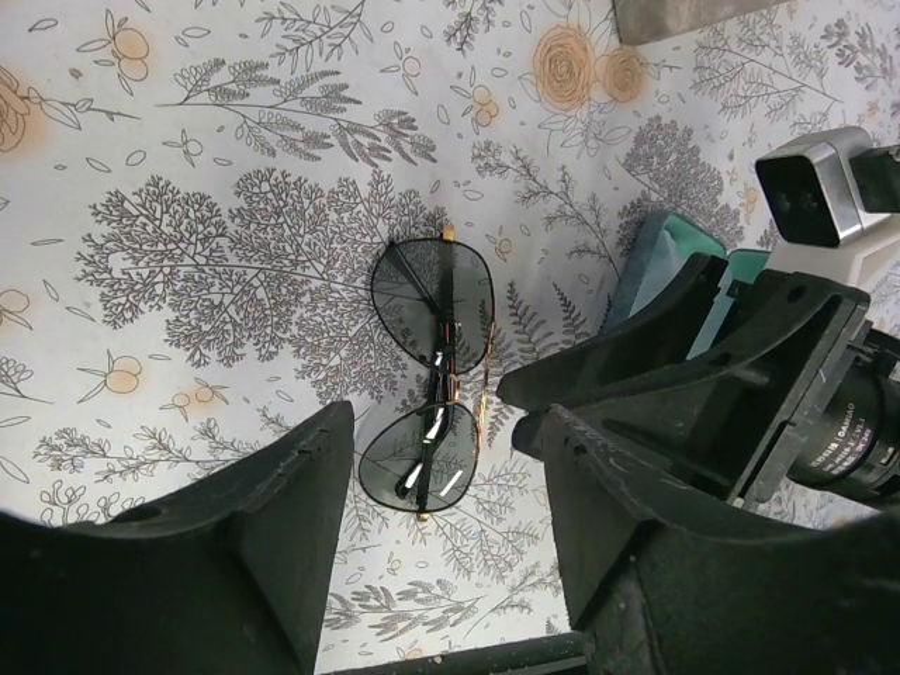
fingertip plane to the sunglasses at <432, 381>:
8.3 cm.
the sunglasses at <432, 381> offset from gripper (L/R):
Left: 0.9 cm.
